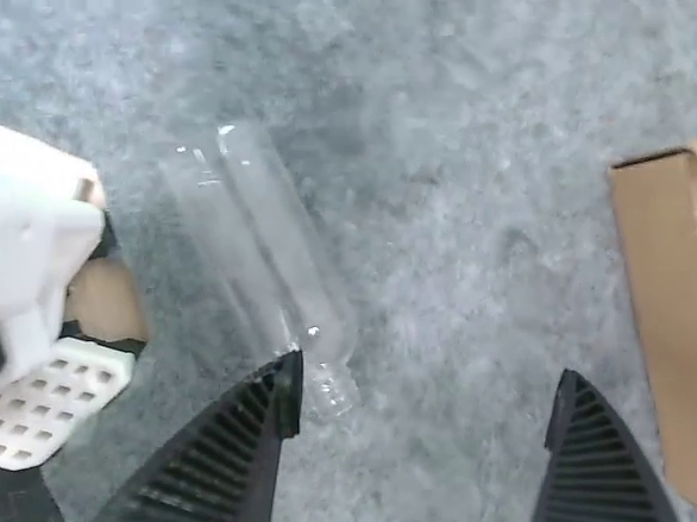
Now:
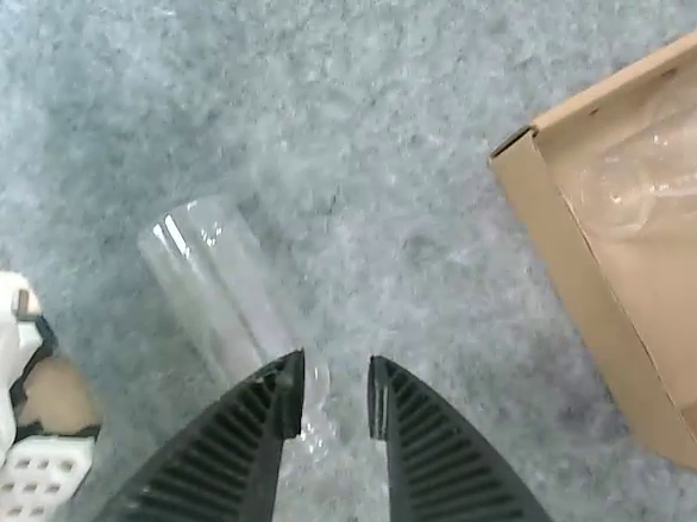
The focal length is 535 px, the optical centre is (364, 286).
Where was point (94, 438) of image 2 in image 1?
[136, 354]
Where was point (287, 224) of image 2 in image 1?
[384, 182]
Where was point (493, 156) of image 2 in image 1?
[613, 167]
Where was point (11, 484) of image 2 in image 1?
[43, 381]
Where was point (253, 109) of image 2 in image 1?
[379, 50]
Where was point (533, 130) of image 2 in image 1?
[689, 153]
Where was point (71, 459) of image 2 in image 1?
[111, 371]
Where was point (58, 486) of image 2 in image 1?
[93, 395]
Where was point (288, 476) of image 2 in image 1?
[325, 437]
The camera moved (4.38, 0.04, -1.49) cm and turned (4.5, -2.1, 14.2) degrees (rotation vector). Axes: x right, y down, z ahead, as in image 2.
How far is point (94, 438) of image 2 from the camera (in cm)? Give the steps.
Same point in image 1: (136, 354)
Lens distortion: small
With the camera's turn undone = (136, 354) rotated by (-4.5, 2.1, -14.2) degrees = (184, 447)
Disparity in x = 184 - 94 = 90 px
Pixels from centre = 184 - 364 = -180 px
Depth = (focal length × move right - pixels from centre × move ahead) / disparity = (535 × 4.38 - (-180) × (-1.49)) / 90 = (2343.3 - 268.2) / 90 = 2075.1 / 90 = 23.1 cm
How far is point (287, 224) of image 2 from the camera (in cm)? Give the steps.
Same point in image 1: (384, 182)
Lens distortion: small
With the camera's turn undone = (384, 182) rotated by (-4.5, 2.1, -14.2) degrees = (382, 220)
Disparity in x = 382 - 287 = 95 px
Pixels from centre = 382 - 364 = 18 px
Depth = (focal length × move right - pixels from centre × move ahead) / disparity = (535 × 4.38 - 18 × (-1.49)) / 95 = (2343.3 - (-26.82)) / 95 = 2370.12 / 95 = 24.9 cm
